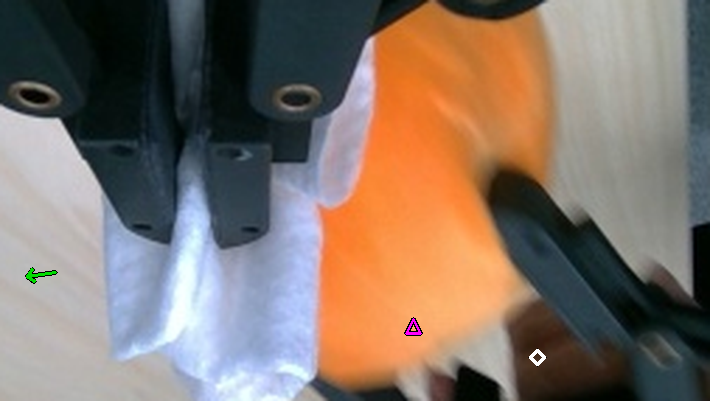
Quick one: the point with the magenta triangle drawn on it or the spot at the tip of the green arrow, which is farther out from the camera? the spot at the tip of the green arrow
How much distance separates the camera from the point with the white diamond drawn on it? about 20.0 centimeters
